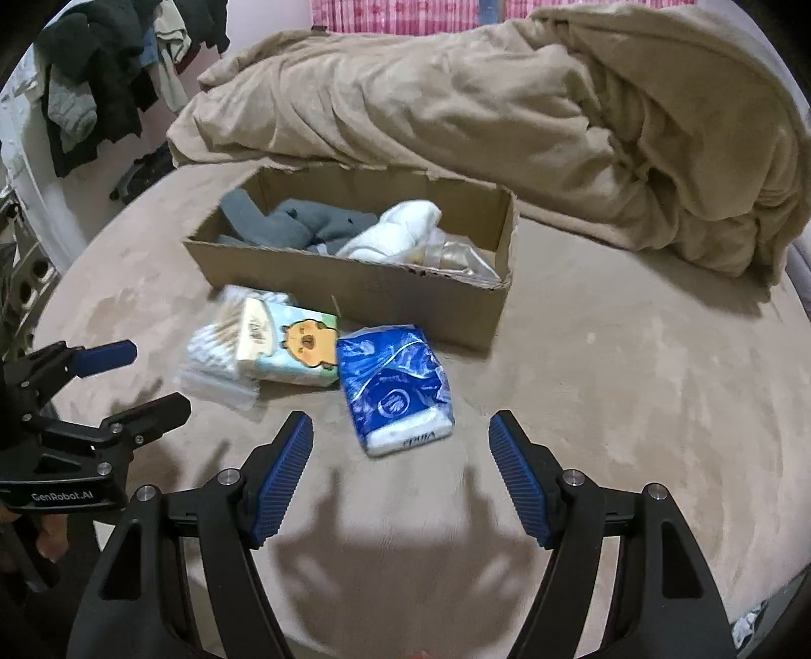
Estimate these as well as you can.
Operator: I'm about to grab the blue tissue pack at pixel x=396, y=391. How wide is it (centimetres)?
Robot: 6.0 centimetres
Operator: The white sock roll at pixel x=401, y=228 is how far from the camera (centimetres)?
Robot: 22.3 centimetres
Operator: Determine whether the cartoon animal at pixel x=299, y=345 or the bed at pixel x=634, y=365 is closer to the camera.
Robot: the cartoon animal
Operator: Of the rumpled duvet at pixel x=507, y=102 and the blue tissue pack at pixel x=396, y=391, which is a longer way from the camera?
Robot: the rumpled duvet
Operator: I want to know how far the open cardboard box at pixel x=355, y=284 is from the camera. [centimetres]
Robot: 19.2 centimetres
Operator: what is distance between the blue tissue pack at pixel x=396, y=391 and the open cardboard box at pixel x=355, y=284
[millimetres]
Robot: 70 millimetres
